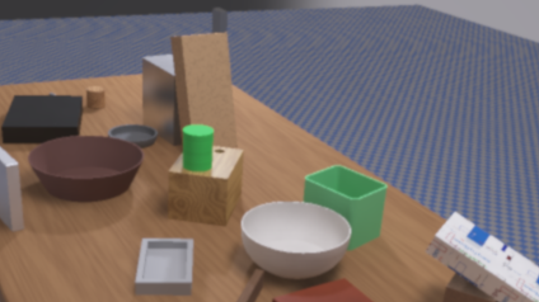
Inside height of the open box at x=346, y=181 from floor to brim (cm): 6.5 cm
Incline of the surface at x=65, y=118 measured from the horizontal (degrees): 0°
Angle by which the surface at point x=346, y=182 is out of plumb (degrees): 0°
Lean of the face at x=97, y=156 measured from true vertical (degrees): 25°
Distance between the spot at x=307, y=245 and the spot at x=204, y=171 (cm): 15.1 cm
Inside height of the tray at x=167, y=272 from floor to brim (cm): 0.9 cm
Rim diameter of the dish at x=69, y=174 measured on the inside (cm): 14.0 cm
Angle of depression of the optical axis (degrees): 22°
